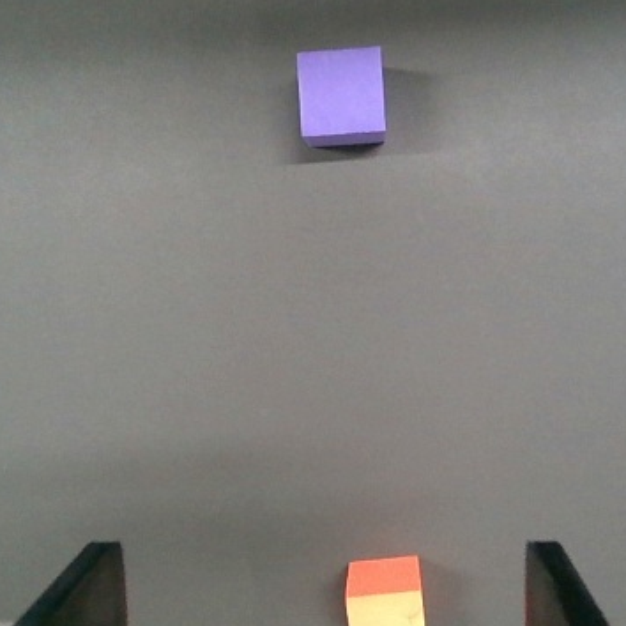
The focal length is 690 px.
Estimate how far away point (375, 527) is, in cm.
59.1
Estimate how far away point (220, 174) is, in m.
0.56
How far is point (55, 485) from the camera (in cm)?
59.8
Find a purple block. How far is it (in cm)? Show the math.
Pixel: (338, 82)
Edge pixels: (338, 50), (345, 144)
Apparent size = √((345 - 338)² + (144 - 50)²) = 94 px
Physical size ≈ 6.6 cm
Distance = focal length × physical size / apparent size = 690 × 6.6 / 94 = 48.4 cm
